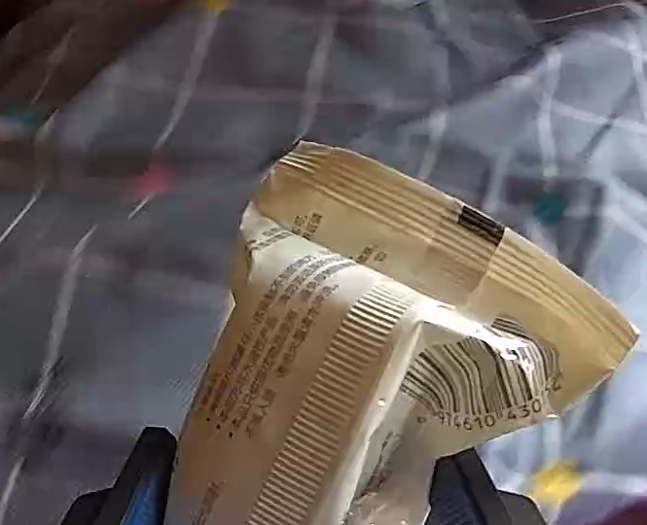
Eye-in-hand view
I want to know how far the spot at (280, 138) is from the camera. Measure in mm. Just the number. 436
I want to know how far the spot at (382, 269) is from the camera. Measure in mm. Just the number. 108
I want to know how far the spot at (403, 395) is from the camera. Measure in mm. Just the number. 98
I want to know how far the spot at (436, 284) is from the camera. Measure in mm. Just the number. 104
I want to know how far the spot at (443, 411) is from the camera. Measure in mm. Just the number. 99
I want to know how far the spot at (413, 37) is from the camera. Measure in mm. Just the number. 498
